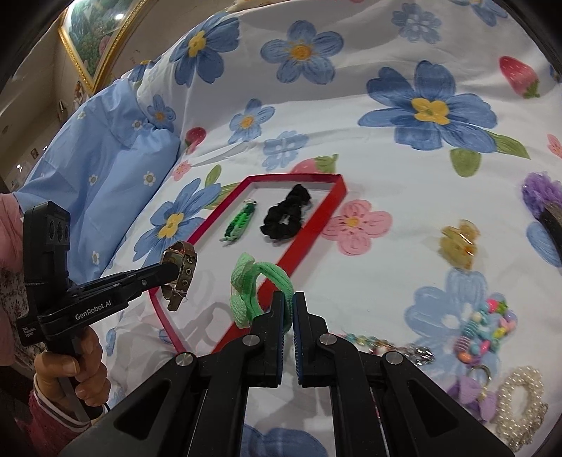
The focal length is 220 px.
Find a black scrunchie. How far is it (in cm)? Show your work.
Location: (286, 213)
Edges: (270, 238), (306, 189)
Apparent span = √((306 − 270)² + (238 − 189)²) = 61 px
Physical span ≈ 8.1 cm
Depth = focal length × physical span ÷ apparent span = 220 × 8.1 ÷ 61 = 29.2 cm
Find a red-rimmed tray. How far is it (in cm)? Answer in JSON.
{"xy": [316, 229], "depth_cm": 24.8}
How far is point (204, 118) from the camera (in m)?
0.556
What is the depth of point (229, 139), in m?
0.524
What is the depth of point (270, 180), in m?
0.375
